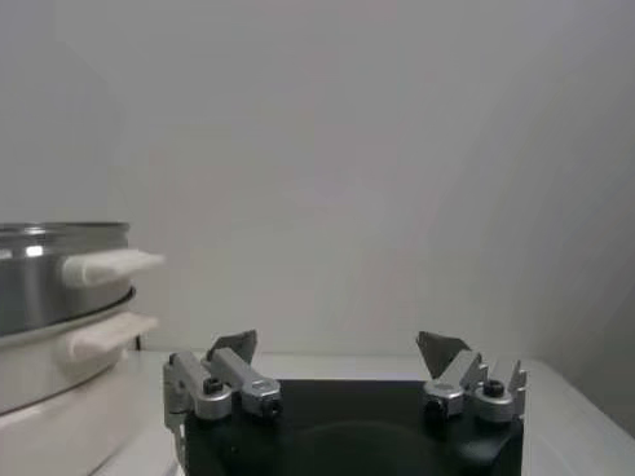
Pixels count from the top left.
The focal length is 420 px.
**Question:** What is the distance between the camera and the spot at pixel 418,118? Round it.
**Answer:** 63 cm.

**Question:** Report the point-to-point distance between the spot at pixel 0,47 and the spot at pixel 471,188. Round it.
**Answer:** 79 cm.

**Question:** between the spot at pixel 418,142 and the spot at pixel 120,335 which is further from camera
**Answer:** The spot at pixel 418,142.

